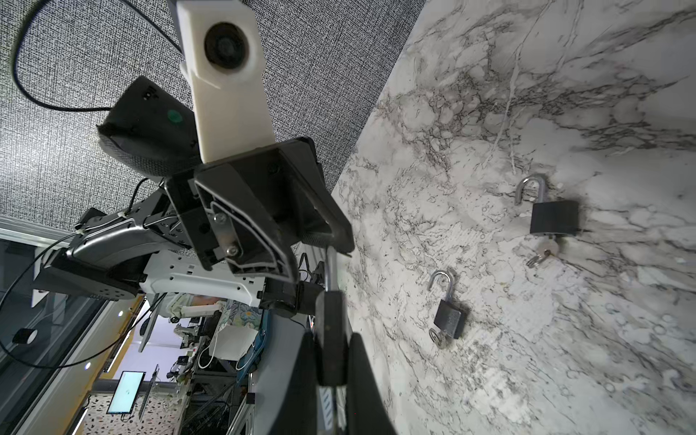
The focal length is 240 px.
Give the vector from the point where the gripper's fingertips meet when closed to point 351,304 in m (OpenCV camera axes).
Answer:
(0.026, 0.119, 0.366)

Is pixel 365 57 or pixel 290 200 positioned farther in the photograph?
pixel 365 57

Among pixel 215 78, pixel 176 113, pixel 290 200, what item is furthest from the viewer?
pixel 176 113

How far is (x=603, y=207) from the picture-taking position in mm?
195

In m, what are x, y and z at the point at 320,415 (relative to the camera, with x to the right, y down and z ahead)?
(-0.006, 0.069, 0.086)

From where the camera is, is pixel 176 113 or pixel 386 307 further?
pixel 386 307

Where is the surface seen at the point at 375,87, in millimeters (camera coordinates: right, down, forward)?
(109, -327, 698)

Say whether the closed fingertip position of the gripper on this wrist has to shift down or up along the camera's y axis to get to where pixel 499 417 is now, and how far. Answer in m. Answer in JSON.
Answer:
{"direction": "down", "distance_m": 0.120}

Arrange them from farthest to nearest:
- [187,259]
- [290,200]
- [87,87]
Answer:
[87,87] → [187,259] → [290,200]

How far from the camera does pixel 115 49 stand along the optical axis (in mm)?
528

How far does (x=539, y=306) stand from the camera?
21.1cm

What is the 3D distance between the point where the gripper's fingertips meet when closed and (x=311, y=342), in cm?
1.4

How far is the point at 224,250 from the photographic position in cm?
15.2

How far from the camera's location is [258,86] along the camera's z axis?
0.487ft

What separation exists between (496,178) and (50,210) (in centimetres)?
98.8

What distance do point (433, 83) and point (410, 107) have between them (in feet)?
0.195

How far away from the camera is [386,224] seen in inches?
17.30

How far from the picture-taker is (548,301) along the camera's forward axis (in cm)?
20.7

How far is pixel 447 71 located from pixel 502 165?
22.5 centimetres

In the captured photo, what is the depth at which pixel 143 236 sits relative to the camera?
296 millimetres

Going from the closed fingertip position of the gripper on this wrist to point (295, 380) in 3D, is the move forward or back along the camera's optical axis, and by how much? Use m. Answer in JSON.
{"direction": "back", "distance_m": 0.025}

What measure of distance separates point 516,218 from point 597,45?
17.1cm

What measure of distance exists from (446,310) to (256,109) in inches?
10.57

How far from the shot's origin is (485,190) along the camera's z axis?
0.950 ft

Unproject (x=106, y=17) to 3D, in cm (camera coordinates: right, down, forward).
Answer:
(-48.2, -37.3, 50.4)

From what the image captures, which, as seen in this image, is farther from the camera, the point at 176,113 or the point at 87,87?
the point at 87,87

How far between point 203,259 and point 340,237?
0.104m
